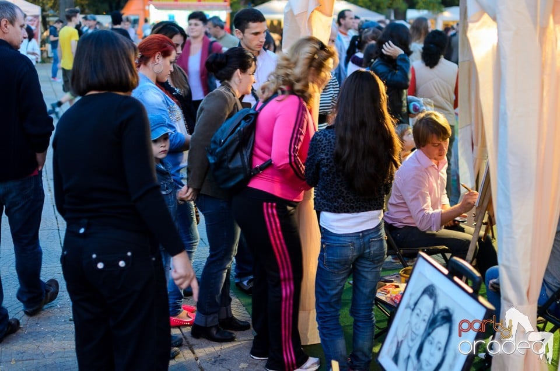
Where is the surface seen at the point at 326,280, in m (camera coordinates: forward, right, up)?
(3.51, 0.26, -0.52)

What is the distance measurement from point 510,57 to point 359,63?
527 centimetres

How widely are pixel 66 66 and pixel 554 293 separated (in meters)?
13.0

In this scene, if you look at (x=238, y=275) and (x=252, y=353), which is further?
(x=238, y=275)

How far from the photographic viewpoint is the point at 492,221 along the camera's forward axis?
4.50m

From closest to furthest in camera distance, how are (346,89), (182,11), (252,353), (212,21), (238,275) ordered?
(346,89) → (252,353) → (238,275) → (212,21) → (182,11)

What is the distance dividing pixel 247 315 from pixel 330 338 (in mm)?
1229

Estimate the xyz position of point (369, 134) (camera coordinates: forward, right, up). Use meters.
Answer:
(3.26, 0.46, 0.26)

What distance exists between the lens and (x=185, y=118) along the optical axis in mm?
5055

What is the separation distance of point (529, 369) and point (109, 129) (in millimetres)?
2070

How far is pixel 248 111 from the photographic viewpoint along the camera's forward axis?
3.64 metres

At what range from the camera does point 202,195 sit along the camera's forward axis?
408cm

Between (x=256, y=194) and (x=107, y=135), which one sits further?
(x=256, y=194)

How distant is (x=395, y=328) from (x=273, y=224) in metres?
0.90

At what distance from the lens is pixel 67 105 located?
1498 cm

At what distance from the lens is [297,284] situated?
3.66 m

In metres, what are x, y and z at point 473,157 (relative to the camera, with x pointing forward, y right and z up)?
(4.39, 1.33, 0.19)

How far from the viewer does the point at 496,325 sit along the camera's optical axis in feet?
9.67

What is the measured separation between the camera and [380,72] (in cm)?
641

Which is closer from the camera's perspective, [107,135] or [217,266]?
[107,135]

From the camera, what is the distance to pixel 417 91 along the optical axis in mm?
7156

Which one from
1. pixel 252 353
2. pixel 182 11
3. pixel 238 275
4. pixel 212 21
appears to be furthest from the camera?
pixel 182 11

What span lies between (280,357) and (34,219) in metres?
1.93
